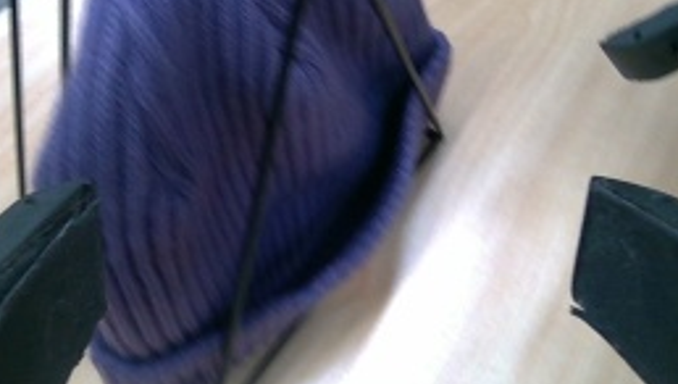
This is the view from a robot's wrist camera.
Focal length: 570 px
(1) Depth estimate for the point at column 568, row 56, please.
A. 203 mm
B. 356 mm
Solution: B
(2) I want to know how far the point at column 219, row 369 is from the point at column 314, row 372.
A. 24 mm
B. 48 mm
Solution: B
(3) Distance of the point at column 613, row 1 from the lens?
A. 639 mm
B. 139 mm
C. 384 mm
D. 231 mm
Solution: C
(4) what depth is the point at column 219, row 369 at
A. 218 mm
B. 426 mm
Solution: A
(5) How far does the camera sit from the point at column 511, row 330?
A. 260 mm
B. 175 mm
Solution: A
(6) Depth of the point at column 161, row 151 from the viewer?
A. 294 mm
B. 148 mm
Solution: B
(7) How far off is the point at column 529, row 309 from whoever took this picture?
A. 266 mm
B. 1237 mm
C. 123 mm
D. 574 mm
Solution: A
